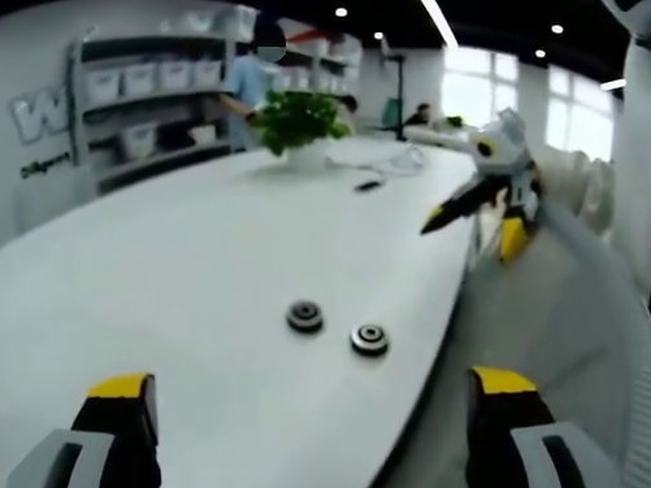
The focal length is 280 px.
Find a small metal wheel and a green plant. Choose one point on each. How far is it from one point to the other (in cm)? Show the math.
Small metal wheel: pixel (304, 317), depth ≈ 31.1 cm
Green plant: pixel (295, 120), depth ≈ 84.8 cm
Gap in the image plane ≈ 50.2 cm
Depth gap = 84.8 − 31.1 = 53.7 cm
Distance = √(gap in the image plane² + depth gap²) = √(50.2² + 53.7²) = 73.5 cm
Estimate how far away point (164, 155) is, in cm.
205.1
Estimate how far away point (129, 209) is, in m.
0.722
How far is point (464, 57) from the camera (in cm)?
355.6
